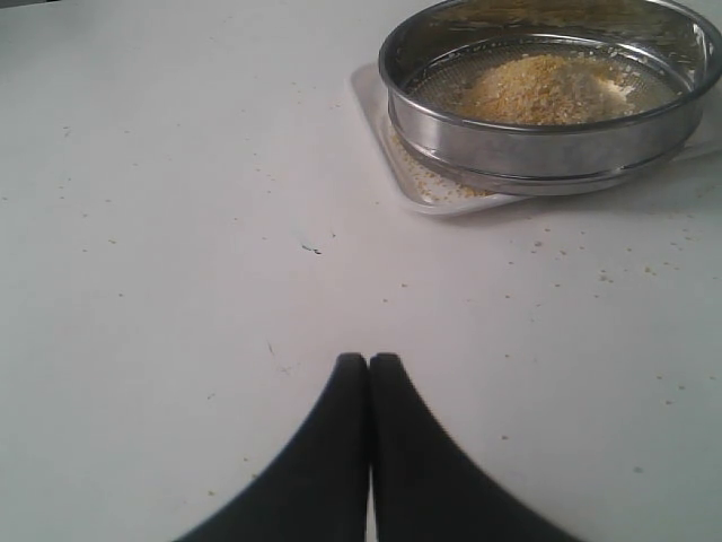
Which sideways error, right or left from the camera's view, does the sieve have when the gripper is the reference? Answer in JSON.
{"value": "right"}

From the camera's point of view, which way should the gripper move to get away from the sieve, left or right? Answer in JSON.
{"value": "left"}

